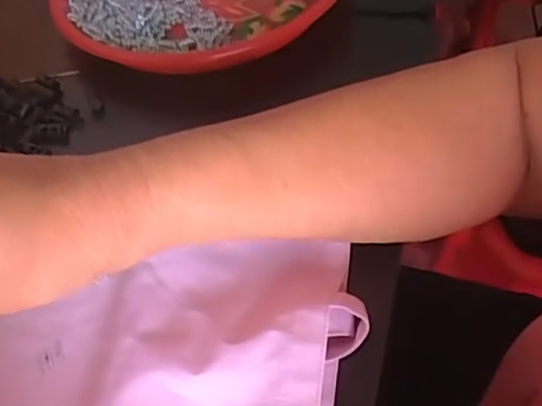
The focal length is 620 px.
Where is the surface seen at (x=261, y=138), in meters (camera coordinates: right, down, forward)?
(-0.004, -0.028, 0.269)

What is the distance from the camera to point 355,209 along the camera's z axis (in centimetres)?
28.7

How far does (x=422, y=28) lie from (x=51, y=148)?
0.288m

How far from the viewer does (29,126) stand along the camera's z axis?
411 mm

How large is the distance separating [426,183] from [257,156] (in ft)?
0.279

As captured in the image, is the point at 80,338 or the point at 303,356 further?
the point at 80,338

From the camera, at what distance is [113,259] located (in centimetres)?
23.3

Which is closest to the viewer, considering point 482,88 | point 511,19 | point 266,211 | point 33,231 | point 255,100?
point 33,231

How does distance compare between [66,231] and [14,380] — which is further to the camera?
[14,380]

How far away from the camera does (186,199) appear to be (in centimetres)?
24.7

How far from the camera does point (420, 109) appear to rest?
0.294 m

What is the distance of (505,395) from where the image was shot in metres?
0.442

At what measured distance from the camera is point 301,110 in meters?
0.294

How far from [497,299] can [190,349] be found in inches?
13.53

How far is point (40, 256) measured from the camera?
0.694ft

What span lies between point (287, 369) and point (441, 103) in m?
0.143

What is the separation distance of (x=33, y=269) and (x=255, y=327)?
0.113 meters

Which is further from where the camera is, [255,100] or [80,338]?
[255,100]

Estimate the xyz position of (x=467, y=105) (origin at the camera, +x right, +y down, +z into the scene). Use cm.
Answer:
(9.4, -4.7, 29.7)

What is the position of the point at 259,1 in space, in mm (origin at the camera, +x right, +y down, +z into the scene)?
(-9, -161, 487)

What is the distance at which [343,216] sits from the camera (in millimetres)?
287

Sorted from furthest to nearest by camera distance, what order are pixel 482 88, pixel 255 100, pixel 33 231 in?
pixel 255 100 > pixel 482 88 > pixel 33 231

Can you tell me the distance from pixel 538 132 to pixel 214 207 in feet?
0.534
